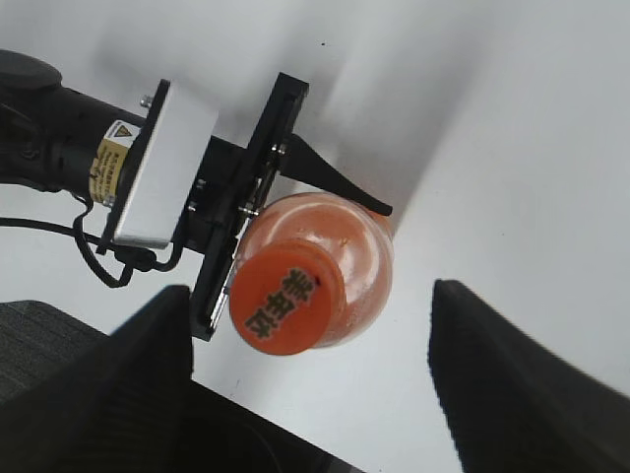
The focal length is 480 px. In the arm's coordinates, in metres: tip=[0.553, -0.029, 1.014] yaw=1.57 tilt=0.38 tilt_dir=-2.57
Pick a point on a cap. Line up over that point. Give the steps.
Cap: at (286, 306)
Going straight down, the gripper lands at: (315, 316)
Error right in the image ≈ -0.008 m
Error up in the image ≈ 0.002 m
Image right, in the arm's axes = (cos(yaw), sin(yaw)) = (cos(1.57), sin(1.57)) = (0.001, 1.000)
Image up, in the arm's axes = (-sin(yaw), cos(yaw)) = (-1.000, 0.001)
Move = error right × image right + error up × image up = -0.008 × (0.001, 1.000) + 0.002 × (-1.000, 0.001) = (-0.002, -0.008) m
Target = tip + move = (0.553, -0.029) + (-0.002, -0.008) = (0.551, -0.037) m
Distance to move = √((-0.002)² + (-0.008)²) = 0.008 m
Lined up before moving (within 0.02 m)? 0.008 < 0.02, so yes
